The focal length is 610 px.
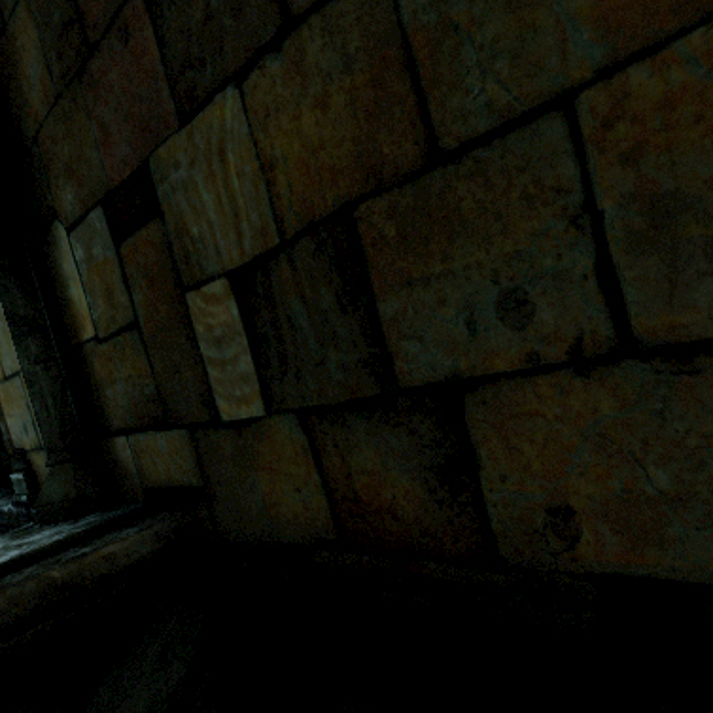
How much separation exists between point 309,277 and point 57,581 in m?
1.19

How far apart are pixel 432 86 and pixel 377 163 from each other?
0.59 ft

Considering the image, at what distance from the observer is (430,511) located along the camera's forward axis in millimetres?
1237

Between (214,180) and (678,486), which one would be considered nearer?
(678,486)

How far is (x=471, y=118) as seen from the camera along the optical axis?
965mm

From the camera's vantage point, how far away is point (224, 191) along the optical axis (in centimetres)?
152

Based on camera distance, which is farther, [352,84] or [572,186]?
[352,84]

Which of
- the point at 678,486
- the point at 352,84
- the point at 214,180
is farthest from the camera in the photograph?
the point at 214,180

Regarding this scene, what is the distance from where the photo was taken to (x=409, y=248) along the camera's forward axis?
112 centimetres

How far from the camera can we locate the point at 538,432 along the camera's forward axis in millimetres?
1003

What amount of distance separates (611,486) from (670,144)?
51 cm

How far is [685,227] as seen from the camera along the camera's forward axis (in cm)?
76

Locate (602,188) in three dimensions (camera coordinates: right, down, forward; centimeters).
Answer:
(35, -24, 83)

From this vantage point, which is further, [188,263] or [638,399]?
[188,263]

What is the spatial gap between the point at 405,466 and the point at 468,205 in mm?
554

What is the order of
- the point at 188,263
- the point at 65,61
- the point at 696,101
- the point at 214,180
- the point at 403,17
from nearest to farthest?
the point at 696,101 < the point at 403,17 < the point at 214,180 < the point at 188,263 < the point at 65,61

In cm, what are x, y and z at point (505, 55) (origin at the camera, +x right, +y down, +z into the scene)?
(23, -46, 90)

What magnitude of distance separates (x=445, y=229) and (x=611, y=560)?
0.62m

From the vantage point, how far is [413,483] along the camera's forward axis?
4.12ft

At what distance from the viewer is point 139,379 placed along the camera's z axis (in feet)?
6.96

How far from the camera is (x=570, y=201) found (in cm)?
87

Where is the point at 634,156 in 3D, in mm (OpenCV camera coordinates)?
(382, -273, 791)

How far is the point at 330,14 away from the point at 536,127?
0.50 m
